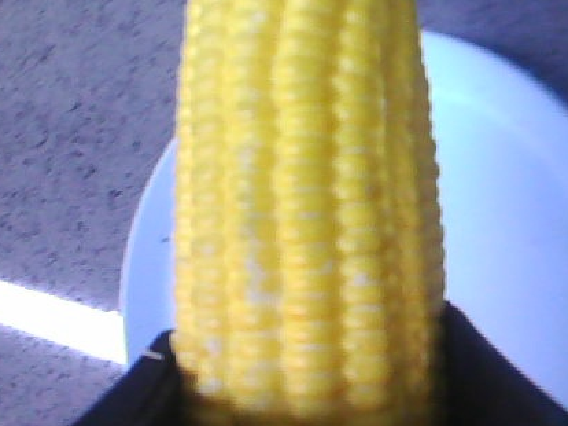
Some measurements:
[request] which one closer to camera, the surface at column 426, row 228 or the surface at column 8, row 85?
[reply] The surface at column 426, row 228.
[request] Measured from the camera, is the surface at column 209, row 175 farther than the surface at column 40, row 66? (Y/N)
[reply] N.
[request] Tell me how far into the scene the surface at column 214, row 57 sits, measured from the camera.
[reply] 4.0 inches.
